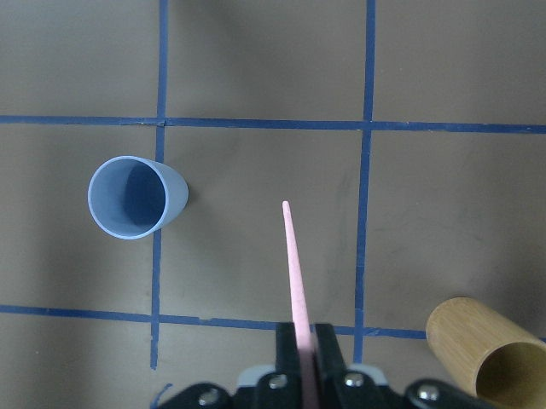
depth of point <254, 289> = 47.1 centimetres
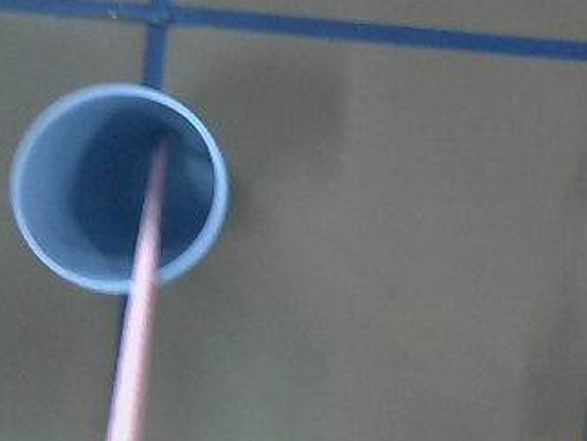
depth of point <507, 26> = 41.8 centimetres
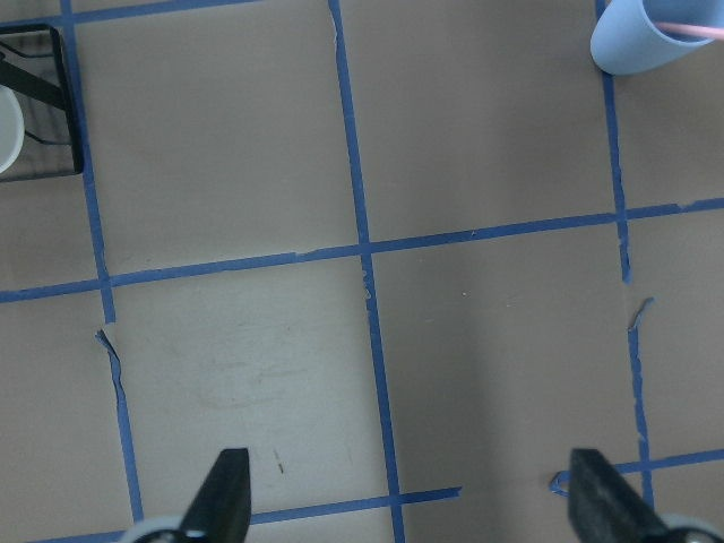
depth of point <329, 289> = 48.2 centimetres
